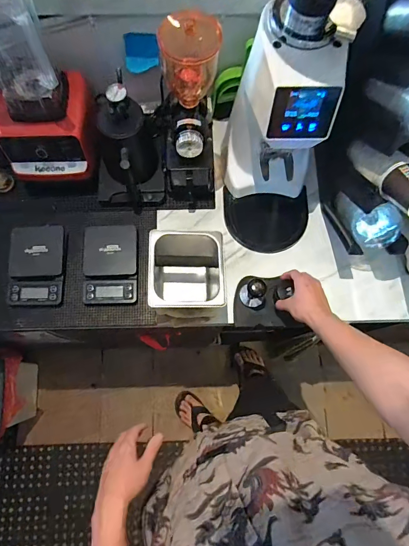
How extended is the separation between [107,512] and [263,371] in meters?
1.066

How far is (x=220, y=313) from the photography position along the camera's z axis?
756 mm

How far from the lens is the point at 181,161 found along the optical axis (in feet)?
2.412

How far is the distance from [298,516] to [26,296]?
69.2 cm

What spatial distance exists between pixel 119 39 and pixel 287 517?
87.8 cm

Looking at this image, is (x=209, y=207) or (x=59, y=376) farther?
(x=59, y=376)

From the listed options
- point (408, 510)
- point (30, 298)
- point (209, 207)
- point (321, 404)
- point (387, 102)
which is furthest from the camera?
point (321, 404)

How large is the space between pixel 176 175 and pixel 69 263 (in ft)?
1.060

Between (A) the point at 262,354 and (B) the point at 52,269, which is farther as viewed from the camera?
(A) the point at 262,354

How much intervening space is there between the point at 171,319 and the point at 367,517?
540 millimetres

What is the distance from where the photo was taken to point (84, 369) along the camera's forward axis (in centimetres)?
140.8

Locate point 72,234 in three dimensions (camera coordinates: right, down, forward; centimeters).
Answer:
(-31.2, -8.8, 75.8)

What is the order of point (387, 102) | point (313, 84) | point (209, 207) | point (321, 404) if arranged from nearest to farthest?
point (313, 84) → point (387, 102) → point (209, 207) → point (321, 404)

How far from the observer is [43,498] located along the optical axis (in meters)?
1.251

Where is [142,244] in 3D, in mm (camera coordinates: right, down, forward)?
(-153, -65, 789)

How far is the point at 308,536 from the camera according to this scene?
0.255m

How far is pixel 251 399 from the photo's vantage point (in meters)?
1.403

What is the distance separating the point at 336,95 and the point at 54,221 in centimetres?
65.6

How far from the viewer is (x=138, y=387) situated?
1381mm

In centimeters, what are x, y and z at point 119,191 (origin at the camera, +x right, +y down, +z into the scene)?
(-21.6, -20.1, 82.4)

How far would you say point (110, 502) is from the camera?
0.449 meters

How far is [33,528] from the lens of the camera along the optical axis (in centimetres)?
120.6

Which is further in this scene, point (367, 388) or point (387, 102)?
point (387, 102)
